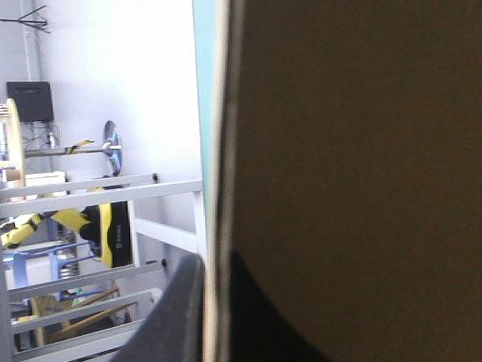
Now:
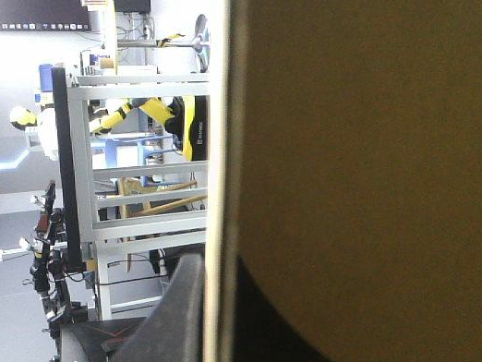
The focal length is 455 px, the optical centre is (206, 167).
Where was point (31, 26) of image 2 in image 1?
out of view
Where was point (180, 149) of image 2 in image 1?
[98, 255]
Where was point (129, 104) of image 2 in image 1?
[40, 215]
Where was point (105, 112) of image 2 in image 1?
[13, 225]
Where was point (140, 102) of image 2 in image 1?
[52, 212]
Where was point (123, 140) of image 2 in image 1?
[32, 253]
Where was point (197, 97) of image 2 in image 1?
[113, 204]
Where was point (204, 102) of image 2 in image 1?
[121, 207]
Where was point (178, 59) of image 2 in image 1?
[88, 164]
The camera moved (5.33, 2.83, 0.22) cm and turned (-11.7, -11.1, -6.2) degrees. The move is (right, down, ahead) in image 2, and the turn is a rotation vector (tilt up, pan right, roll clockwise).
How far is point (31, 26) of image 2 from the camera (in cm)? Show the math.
Same point in image 1: out of view, so can't triangulate
Estimated depth ~ 580.6 cm
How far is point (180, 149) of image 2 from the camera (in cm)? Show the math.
Same point in image 1: (98, 255)
Lens distortion: small
Without the rotation = (98, 255) rotated by (11.7, 11.1, 6.2) degrees = (186, 153)
Shift in x = 186 - 180 = 6 px, too small to triangulate
Estimated depth ~ 382.3 cm
